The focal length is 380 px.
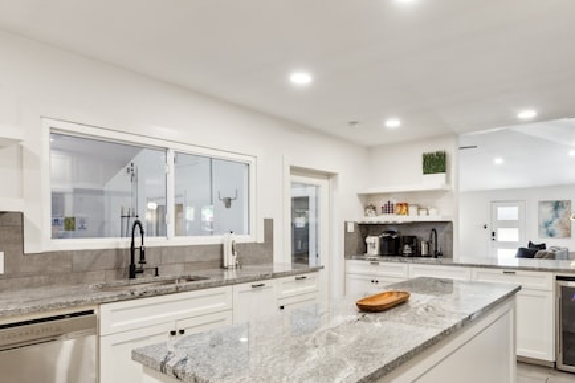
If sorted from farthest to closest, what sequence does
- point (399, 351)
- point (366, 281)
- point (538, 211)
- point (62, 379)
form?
point (538, 211)
point (366, 281)
point (62, 379)
point (399, 351)

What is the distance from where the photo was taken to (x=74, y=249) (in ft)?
8.42

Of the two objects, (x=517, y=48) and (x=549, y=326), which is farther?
(x=549, y=326)

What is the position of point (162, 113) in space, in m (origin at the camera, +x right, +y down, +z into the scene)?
(-0.97, -0.60, 3.16)

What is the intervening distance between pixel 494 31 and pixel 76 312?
9.22 feet

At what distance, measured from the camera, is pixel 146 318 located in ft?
7.50

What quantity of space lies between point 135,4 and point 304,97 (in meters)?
1.63

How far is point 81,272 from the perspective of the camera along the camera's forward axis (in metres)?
2.57

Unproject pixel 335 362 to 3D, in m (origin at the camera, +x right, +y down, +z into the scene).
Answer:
(0.14, 0.49, 1.05)

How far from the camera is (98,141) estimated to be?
2.89 meters

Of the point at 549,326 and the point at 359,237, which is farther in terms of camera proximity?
the point at 359,237

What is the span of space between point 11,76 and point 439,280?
117 inches

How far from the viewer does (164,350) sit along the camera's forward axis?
1213 mm

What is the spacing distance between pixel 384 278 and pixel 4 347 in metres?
3.70

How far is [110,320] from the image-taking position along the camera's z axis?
215cm

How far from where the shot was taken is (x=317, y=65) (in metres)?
2.82

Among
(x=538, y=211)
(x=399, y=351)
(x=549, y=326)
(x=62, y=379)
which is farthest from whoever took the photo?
(x=538, y=211)

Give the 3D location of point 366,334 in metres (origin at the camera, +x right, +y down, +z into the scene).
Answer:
(0.29, 0.52, 1.33)

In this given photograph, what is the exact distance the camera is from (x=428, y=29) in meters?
2.27

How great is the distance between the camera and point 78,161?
2.80m

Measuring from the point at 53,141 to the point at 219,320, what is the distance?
161 cm

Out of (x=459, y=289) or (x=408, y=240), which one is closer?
(x=459, y=289)

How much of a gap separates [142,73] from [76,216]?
115cm
